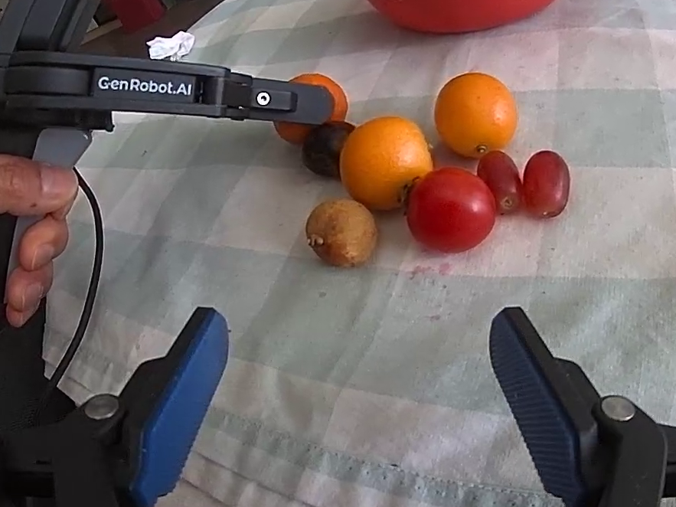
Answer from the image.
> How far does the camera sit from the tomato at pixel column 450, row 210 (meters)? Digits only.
0.162
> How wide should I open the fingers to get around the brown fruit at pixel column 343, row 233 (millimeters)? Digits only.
29
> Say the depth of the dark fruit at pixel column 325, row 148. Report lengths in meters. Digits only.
0.218
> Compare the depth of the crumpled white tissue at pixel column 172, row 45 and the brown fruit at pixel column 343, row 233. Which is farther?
crumpled white tissue
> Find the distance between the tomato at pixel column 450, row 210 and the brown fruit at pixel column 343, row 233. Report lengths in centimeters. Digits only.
4.2
